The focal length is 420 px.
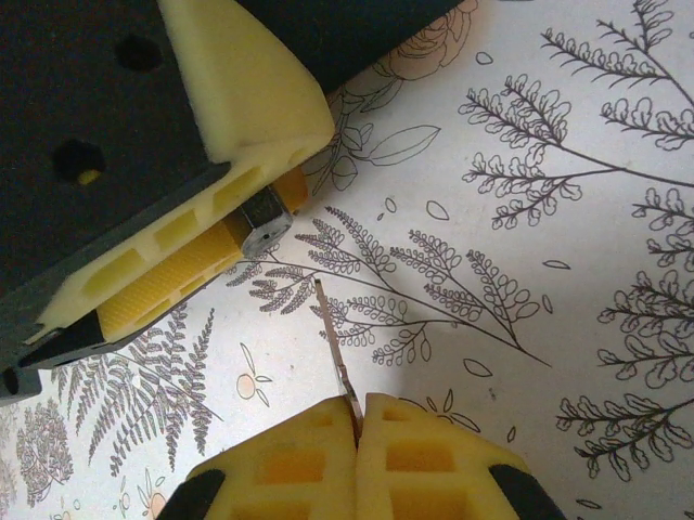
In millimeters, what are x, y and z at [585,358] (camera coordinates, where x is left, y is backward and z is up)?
(-45, -80, -19)

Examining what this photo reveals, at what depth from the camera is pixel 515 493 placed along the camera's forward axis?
0.06 meters

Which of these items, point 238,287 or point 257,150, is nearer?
point 257,150

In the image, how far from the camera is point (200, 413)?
14.6 centimetres

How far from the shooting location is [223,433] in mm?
138

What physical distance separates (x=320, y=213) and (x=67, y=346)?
6.9cm

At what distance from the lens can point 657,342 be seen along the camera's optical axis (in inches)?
2.89

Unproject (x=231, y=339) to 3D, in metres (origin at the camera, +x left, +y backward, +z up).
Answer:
(0.039, -0.140, -0.027)

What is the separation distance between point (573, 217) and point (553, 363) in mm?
29

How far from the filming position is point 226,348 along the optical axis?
14.2cm

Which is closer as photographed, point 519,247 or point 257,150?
point 257,150

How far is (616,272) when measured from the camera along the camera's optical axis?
7.8 cm

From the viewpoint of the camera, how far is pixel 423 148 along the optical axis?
105mm

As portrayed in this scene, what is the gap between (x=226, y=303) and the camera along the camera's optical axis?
5.68 inches

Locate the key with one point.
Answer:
(334,341)

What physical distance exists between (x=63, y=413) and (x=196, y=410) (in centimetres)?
11.4

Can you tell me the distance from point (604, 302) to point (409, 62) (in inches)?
2.95

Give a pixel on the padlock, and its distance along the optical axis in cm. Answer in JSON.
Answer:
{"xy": [265, 221], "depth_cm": 8.4}

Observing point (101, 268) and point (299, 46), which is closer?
point (101, 268)
